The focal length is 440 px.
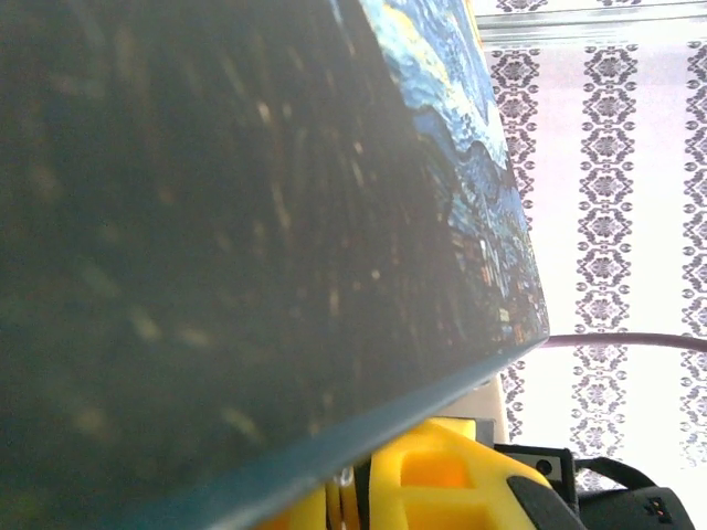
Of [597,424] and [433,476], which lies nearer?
[433,476]

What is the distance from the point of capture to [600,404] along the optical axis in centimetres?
60.4

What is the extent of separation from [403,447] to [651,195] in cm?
70.1

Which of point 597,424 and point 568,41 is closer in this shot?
point 597,424

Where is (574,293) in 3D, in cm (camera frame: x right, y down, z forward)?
(33.0, 3.5, 62.4)

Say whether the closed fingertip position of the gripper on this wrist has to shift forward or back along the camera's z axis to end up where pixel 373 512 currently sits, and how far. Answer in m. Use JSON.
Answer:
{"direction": "back", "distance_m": 0.039}

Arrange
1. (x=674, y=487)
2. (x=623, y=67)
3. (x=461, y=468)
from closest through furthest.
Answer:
(x=461, y=468) → (x=674, y=487) → (x=623, y=67)

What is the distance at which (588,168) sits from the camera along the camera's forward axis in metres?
0.64

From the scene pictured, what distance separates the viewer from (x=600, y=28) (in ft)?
2.07

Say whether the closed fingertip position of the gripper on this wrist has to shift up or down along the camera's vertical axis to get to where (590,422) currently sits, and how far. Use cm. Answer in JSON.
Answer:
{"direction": "down", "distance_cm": 18.2}

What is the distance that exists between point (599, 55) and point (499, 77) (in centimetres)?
14.4

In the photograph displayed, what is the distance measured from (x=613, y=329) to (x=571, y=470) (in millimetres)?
525

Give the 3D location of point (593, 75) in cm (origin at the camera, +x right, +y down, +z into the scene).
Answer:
(37.0, -28.9, 64.3)

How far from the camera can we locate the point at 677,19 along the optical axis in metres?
0.61

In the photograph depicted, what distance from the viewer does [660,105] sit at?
620 mm

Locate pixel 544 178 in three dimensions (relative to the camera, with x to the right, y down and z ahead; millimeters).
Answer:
(296, -135, 647)

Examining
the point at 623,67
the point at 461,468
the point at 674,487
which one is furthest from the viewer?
the point at 623,67

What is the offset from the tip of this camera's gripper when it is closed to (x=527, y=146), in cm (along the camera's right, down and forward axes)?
(27.5, -22.0, 56.3)

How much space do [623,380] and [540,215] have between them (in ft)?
0.84

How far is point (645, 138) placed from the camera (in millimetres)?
621

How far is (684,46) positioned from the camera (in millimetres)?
619

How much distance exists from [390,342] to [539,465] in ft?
0.50

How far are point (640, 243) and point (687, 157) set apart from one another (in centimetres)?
13.8

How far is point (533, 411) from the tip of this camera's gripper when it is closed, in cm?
61.6

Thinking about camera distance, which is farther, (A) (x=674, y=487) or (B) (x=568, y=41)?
(B) (x=568, y=41)

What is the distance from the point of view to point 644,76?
2.058 feet

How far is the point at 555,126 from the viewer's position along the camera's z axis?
650 mm
